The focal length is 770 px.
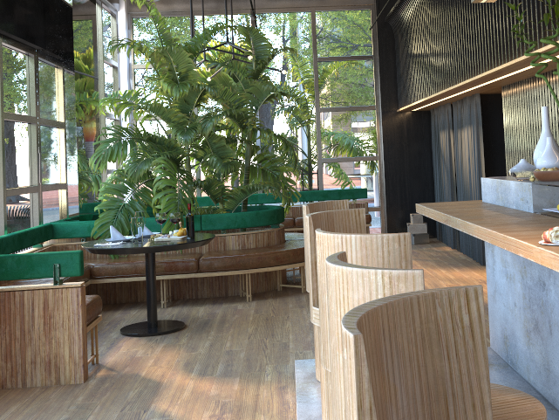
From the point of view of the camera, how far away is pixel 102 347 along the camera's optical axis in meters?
6.26

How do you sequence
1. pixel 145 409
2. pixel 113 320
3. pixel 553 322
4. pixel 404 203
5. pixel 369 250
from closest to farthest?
pixel 369 250, pixel 553 322, pixel 145 409, pixel 113 320, pixel 404 203

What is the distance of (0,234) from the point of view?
23.6 feet

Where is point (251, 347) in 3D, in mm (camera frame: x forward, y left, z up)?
(5900, 196, -1004)

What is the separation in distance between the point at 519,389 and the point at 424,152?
27.5ft

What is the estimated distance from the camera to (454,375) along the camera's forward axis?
58.9 inches

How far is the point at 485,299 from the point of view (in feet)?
23.3

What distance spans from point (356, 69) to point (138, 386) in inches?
323

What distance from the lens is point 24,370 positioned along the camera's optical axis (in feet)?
17.3

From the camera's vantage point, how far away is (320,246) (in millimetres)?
2766

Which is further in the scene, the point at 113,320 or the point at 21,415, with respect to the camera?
the point at 113,320

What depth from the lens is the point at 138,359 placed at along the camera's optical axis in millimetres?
5802

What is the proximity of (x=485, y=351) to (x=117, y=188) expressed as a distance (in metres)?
6.99

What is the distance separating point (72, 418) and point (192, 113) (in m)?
4.61

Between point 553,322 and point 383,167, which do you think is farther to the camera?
point 383,167

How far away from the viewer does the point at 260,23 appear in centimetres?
1225

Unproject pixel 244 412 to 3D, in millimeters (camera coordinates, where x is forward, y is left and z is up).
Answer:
(4444, 182, -1101)

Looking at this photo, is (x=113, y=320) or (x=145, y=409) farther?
(x=113, y=320)

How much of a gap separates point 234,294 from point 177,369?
2.75 m

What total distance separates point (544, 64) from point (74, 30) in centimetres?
552

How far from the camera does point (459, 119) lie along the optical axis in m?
9.94

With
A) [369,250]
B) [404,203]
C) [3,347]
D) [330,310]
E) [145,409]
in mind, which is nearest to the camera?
[330,310]

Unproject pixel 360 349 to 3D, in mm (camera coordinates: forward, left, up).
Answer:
(1187, -123, -208)
